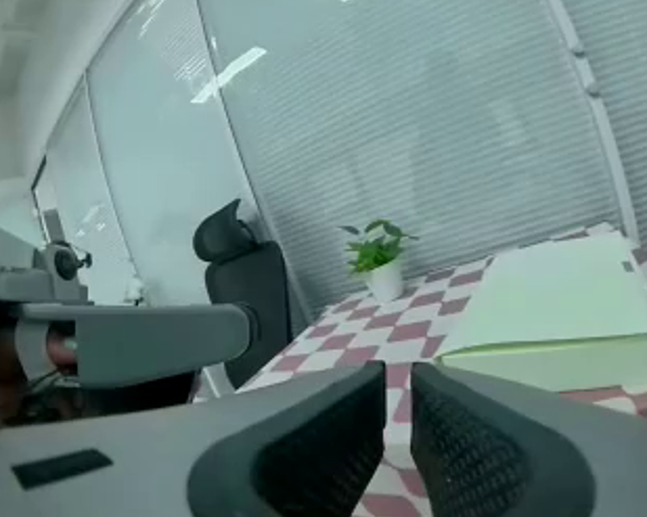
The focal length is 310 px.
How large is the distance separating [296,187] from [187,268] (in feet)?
2.47

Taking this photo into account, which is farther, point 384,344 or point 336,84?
point 336,84

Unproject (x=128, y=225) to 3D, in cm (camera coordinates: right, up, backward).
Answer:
(-108.4, 15.5, -168.4)

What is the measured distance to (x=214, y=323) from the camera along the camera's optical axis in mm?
149

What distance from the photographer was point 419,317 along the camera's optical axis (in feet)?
2.09

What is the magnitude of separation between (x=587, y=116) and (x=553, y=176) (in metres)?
0.18

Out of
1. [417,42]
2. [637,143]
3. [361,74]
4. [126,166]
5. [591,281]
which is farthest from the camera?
[126,166]

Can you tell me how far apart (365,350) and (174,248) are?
120.0cm

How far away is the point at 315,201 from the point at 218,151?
459 mm

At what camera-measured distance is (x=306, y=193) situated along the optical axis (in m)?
1.03

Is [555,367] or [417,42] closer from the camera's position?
[555,367]

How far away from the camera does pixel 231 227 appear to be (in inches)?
41.26

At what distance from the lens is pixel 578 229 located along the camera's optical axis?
629mm

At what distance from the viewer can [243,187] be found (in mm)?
1143

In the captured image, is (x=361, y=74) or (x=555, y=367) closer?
(x=555, y=367)

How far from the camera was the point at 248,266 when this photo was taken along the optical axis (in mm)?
1081

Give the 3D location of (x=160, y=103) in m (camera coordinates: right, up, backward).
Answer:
(-0.761, 0.661, -1.287)

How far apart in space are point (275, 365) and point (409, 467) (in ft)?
1.40

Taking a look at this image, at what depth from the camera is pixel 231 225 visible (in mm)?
1046

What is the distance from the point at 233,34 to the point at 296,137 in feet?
1.59

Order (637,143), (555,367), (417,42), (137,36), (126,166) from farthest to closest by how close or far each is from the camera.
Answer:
(126,166)
(137,36)
(417,42)
(637,143)
(555,367)

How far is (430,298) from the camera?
27.72 inches

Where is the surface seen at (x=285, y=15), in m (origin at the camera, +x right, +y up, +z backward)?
(-0.158, 0.781, -0.866)
